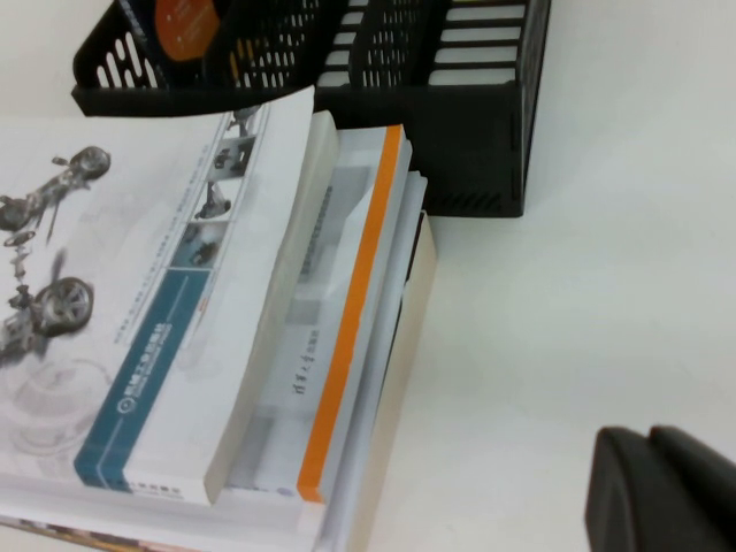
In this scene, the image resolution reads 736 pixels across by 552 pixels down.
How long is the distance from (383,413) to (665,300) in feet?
0.510

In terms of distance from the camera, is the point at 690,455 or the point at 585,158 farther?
the point at 585,158

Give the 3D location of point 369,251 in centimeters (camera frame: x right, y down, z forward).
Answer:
(0.2, -1.8, 31.2)

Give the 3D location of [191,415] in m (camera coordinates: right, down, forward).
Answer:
(-0.065, 0.046, 0.259)

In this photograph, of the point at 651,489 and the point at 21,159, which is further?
the point at 21,159

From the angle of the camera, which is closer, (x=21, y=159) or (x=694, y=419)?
(x=694, y=419)

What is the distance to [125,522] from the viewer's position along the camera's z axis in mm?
273

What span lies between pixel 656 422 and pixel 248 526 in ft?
0.610

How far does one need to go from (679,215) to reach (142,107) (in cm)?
30.2

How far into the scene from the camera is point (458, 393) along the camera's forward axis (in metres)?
0.345

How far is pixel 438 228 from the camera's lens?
0.409 m

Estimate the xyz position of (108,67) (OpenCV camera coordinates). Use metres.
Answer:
(-0.157, -0.137, 0.429)

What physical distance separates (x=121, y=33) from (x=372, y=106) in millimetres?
189

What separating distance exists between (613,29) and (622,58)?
1.26 inches

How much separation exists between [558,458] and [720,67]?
0.935 ft

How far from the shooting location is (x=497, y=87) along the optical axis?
331mm

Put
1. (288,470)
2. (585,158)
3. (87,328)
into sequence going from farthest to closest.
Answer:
(585,158), (87,328), (288,470)

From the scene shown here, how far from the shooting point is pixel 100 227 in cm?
33.0

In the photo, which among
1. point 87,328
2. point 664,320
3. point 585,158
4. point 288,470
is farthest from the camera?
point 585,158

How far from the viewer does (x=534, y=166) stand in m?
0.424

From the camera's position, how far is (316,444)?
0.261 metres

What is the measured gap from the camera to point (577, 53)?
1.560ft

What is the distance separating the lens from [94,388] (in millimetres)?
275
